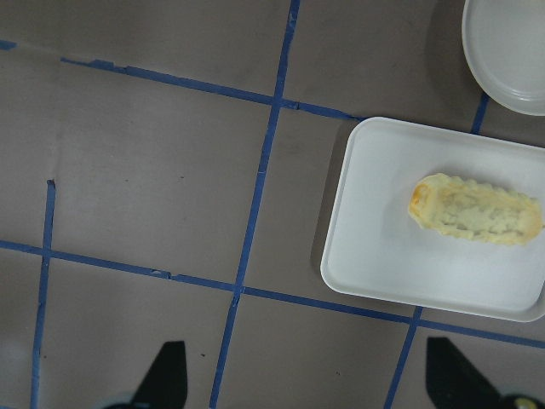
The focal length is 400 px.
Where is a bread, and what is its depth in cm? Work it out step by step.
Location: (472, 210)
Opposite edges: (471, 239), (482, 183)
Size in the image = sqrt((482 - 471)^2 + (239 - 183)^2) = 57 px
Actual size: about 6.5 cm
Depth = focal length * actual size / size in the image = 400 * 6.5 / 57 = 45.6 cm
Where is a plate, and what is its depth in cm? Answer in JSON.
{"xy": [379, 256], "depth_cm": 50.2}
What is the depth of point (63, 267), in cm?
50.4
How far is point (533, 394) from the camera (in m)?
0.551
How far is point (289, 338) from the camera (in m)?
0.528
